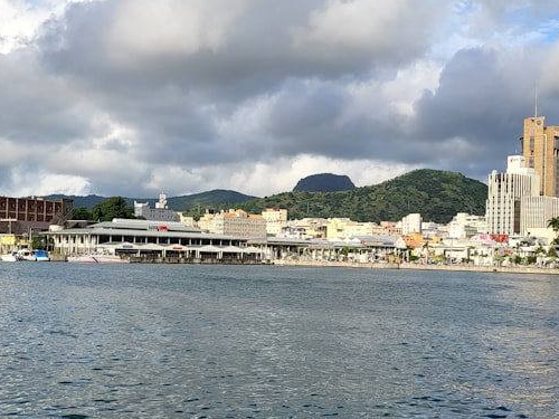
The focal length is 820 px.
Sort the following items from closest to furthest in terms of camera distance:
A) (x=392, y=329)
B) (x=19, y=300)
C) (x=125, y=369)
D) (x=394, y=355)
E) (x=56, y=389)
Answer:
1. (x=56, y=389)
2. (x=125, y=369)
3. (x=394, y=355)
4. (x=392, y=329)
5. (x=19, y=300)

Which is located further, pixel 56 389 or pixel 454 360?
pixel 454 360

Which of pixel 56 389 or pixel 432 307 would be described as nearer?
pixel 56 389

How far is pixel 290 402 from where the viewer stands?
23357 mm

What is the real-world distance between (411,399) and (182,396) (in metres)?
6.84

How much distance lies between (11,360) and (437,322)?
3208 centimetres

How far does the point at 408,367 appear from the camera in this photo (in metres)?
32.1

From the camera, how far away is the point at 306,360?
3333 centimetres

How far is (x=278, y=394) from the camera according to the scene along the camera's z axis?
24.7m

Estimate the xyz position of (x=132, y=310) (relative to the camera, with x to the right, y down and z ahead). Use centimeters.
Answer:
(-1090, 751, 6138)

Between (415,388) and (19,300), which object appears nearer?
(415,388)

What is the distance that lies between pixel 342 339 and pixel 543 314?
3177 cm

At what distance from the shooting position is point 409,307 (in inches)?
2831

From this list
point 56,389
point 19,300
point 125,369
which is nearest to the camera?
point 56,389

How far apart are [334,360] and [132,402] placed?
12.4 metres

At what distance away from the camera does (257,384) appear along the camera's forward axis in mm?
26599

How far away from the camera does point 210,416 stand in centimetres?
2121

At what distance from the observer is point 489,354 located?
37.3 meters

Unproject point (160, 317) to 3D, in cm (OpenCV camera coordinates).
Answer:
(-780, 715, 5416)

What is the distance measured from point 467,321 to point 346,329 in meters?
13.1

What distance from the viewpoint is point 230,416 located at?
21.2 m

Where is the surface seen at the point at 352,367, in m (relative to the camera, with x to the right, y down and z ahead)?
(2.86, 6.14, 31.70)

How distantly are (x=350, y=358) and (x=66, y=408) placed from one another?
49.9 ft
